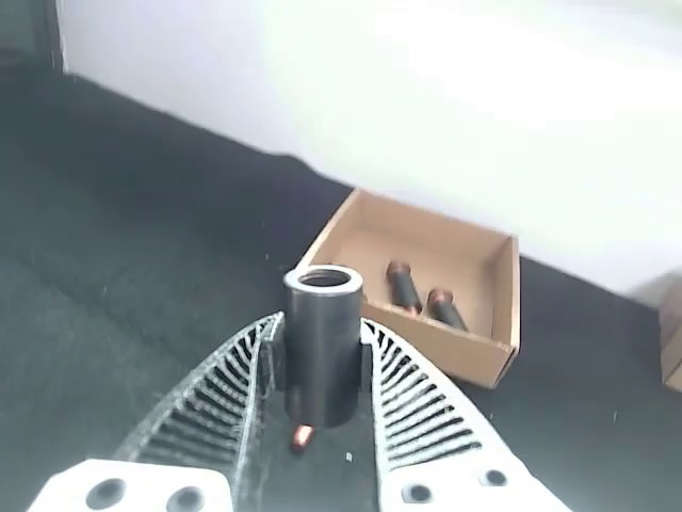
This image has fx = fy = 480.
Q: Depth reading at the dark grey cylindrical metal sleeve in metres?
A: I'd estimate 0.122 m.
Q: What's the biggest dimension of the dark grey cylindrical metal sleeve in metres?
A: I'd guess 0.043 m.
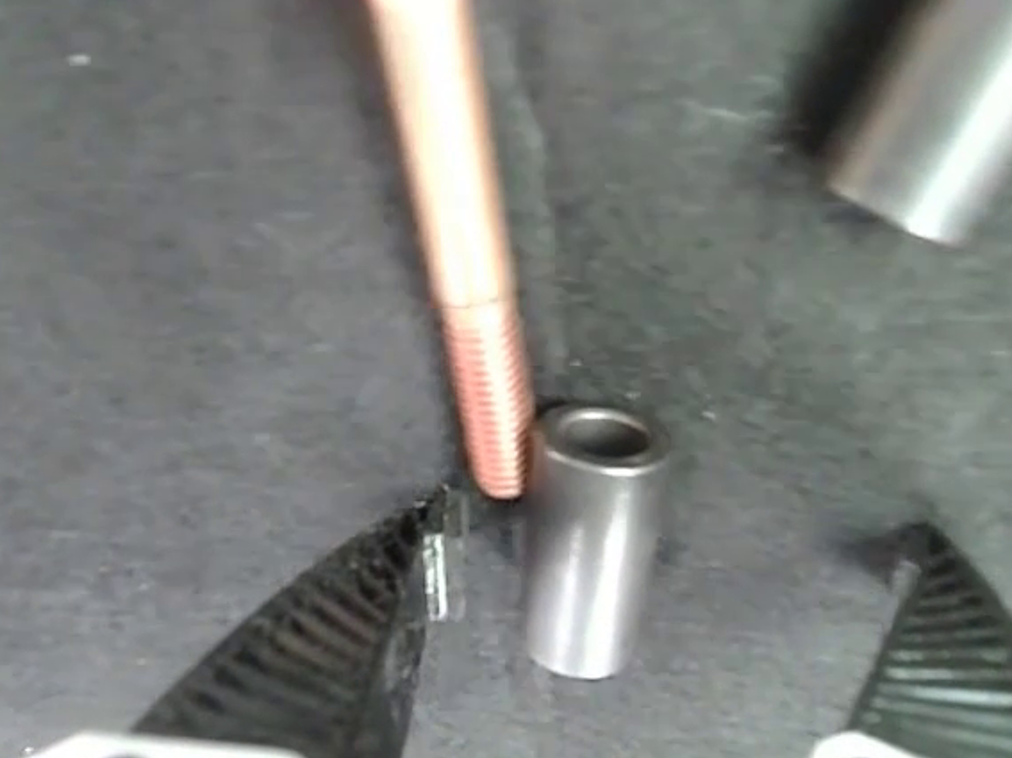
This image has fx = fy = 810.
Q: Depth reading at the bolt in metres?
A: I'd estimate 0.101 m.
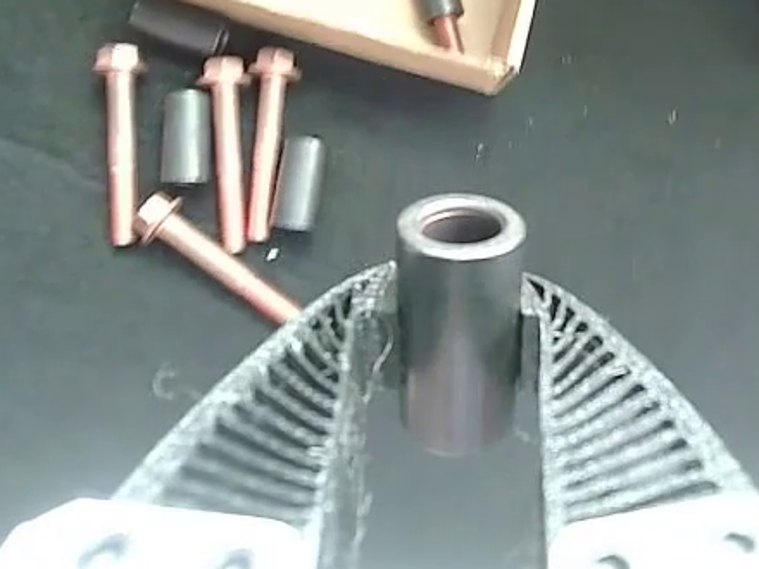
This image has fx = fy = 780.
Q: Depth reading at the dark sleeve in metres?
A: I'd estimate 0.117 m.
